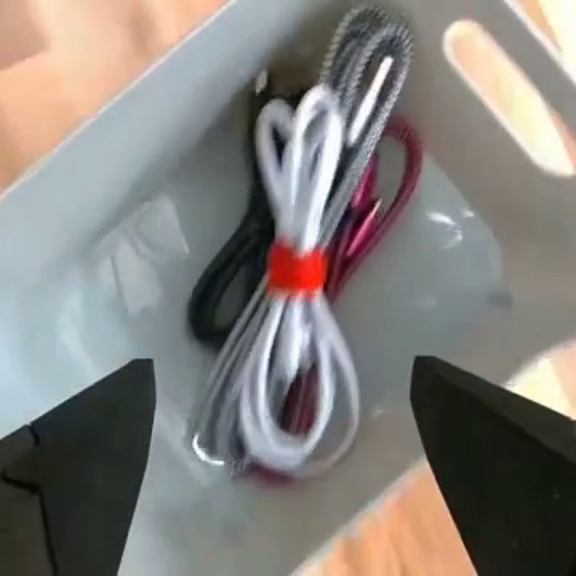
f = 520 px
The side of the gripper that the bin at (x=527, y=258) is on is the right.
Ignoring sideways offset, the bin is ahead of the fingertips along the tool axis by 99 millimeters.
